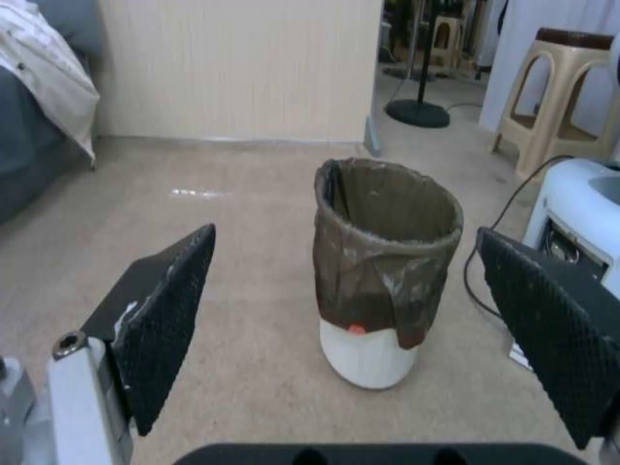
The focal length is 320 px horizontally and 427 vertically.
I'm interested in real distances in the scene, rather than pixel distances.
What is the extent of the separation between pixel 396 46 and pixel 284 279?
10.836ft

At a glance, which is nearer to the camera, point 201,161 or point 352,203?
point 352,203

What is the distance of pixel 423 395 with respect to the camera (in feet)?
1.835

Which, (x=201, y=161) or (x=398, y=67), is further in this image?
(x=398, y=67)

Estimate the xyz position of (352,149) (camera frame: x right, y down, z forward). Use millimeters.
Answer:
(197, -300, 1451)

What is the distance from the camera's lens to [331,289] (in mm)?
506

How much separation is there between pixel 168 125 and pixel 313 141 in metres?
0.631

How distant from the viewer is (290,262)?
0.825 meters

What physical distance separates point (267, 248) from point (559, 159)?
1.273 m

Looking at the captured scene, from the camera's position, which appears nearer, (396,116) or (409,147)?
(409,147)

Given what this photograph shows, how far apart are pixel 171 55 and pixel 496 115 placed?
172.2 cm

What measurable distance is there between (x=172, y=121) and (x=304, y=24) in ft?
2.072

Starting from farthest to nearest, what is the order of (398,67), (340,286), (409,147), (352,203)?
(398,67) > (409,147) > (352,203) > (340,286)

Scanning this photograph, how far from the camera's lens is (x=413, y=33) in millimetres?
2773

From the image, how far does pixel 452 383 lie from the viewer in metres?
0.581

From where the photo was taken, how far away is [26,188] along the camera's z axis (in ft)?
2.924

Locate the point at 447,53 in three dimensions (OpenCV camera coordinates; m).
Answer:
(1.474, -1.469, 3.372)

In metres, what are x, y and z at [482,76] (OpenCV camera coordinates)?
(1.784, -1.244, 3.255)

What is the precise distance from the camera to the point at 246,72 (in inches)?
52.00

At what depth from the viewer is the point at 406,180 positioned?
616 millimetres

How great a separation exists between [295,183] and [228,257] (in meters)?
0.421

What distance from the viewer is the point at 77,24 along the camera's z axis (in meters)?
1.059

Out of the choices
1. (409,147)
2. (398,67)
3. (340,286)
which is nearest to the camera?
(340,286)
